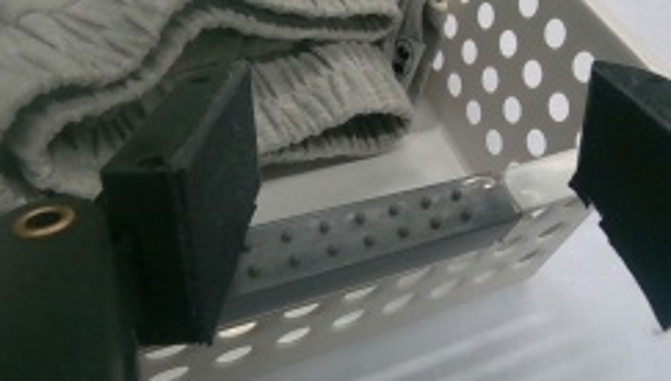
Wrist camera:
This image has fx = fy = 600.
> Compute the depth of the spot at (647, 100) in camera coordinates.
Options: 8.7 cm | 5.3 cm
8.7 cm
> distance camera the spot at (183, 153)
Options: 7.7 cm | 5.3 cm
7.7 cm
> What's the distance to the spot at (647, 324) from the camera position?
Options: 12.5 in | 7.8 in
7.8 in
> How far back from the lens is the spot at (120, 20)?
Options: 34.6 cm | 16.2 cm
16.2 cm
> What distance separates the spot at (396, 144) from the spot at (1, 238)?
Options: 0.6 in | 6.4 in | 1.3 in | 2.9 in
6.4 in
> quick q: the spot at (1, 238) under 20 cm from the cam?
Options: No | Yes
Yes
